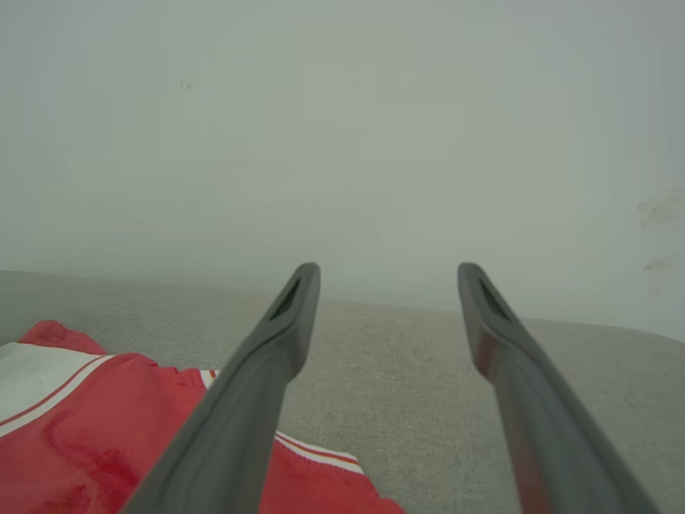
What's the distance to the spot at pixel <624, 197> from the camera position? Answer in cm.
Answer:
It's 47.5 cm away.
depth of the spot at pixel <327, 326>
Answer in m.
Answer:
Estimated at 0.383 m.
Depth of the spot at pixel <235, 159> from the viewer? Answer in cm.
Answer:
About 57.7 cm.
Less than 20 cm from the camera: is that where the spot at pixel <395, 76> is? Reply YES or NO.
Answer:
NO
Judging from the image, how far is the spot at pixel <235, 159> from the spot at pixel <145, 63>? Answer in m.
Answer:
Roughly 0.190 m.
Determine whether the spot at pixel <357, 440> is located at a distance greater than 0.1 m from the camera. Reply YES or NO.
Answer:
YES
